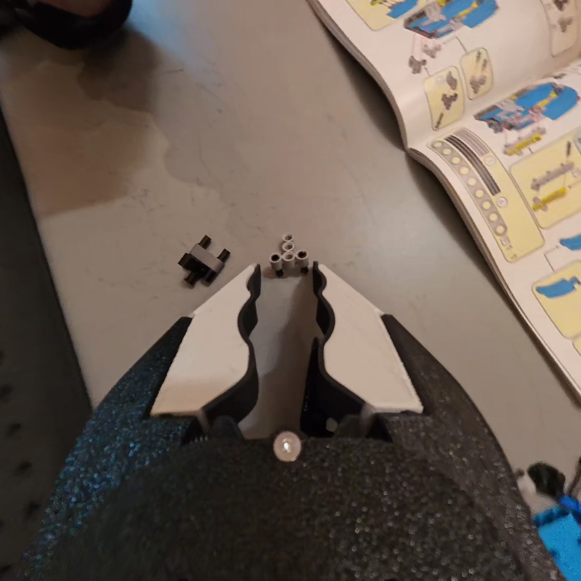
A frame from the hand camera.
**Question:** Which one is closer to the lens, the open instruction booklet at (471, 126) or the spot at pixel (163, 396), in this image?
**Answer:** The spot at pixel (163, 396)

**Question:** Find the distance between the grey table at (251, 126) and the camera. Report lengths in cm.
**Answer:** 17.5 centimeters

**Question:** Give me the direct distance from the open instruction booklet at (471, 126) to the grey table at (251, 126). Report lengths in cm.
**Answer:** 14.4 centimeters

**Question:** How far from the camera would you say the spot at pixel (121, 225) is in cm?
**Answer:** 17.1 centimeters

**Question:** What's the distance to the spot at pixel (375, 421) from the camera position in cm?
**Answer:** 6.3 centimeters

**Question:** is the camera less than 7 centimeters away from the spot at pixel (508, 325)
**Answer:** Nope

